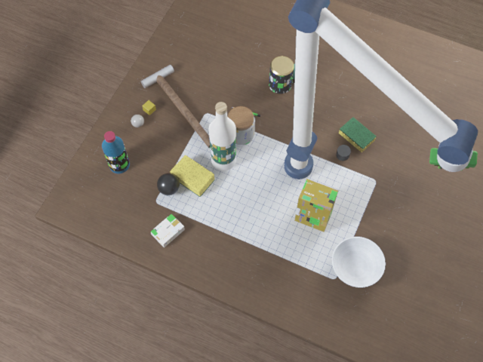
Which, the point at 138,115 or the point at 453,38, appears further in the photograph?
the point at 453,38

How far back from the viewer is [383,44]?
228.8cm

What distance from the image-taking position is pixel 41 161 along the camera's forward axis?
3.025 metres

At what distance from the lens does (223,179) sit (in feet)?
6.776

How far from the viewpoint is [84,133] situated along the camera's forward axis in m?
3.087

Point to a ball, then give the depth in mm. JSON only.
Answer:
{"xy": [167, 184], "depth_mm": 1988}

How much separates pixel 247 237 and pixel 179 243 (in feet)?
0.638

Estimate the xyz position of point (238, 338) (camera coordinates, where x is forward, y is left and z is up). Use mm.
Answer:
(2678, 13, -614)

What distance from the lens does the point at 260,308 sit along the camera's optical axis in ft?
6.206

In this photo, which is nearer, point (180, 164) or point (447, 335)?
point (447, 335)

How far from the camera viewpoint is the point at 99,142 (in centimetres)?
212.4

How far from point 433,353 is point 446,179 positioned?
53.1 centimetres

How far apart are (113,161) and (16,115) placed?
1320 millimetres

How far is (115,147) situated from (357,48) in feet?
2.671

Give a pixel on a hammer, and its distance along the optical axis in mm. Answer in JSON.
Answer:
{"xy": [176, 100], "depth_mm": 2161}

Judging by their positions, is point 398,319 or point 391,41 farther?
point 391,41

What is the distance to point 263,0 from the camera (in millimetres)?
2371

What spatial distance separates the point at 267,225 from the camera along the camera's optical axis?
6.559ft

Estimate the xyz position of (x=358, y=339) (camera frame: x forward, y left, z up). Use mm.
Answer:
(1853, -315, -429)
